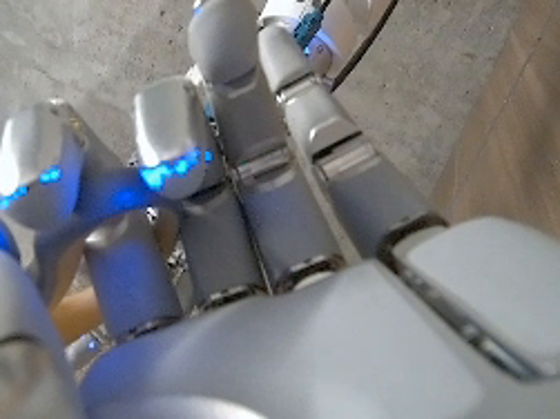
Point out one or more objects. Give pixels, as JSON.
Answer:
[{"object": "tape", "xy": [74, 295]}]

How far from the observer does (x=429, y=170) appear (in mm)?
959

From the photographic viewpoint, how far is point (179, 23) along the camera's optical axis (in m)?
0.97

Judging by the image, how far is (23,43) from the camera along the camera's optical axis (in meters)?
1.08

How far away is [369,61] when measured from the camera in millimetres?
911

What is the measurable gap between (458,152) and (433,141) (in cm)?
8.8

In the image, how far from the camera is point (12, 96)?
3.786 feet

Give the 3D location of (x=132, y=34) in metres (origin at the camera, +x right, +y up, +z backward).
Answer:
(-0.315, 0.347, -1.003)

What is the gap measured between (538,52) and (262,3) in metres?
0.47

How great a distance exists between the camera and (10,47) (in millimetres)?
1098

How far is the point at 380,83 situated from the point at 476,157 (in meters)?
0.28

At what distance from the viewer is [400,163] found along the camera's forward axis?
3.185 feet

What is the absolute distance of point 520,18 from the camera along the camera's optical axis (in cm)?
79.6

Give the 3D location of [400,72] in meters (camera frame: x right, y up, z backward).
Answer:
(0.194, 0.218, -0.906)
